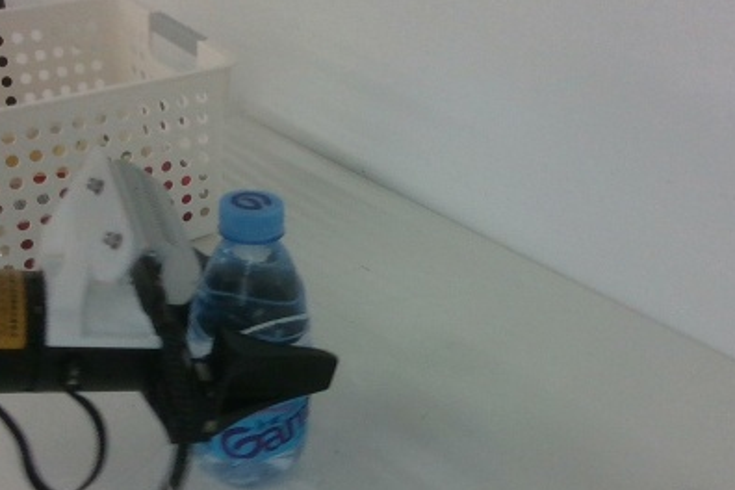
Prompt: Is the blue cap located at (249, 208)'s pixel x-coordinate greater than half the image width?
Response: No.

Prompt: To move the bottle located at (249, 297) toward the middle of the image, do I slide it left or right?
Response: Right.

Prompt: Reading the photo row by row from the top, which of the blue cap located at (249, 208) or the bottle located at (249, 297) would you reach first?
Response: The blue cap.

